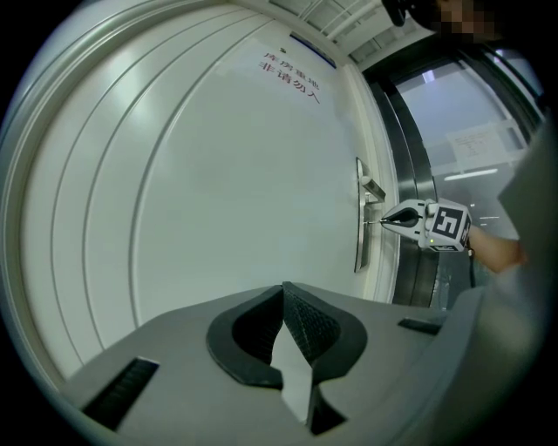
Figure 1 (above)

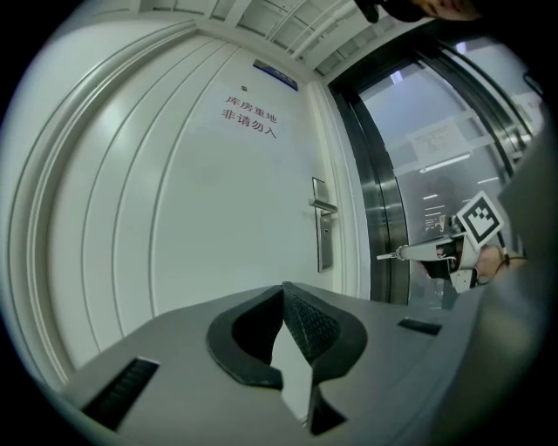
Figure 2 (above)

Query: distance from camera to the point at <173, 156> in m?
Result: 0.219
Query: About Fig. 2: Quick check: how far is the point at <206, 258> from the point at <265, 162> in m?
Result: 0.293
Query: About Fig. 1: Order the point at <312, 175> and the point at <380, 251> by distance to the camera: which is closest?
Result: point at <312, 175>
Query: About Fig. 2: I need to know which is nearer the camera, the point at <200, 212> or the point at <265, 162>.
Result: point at <200, 212>
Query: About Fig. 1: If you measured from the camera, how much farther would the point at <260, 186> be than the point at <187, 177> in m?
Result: 0.051
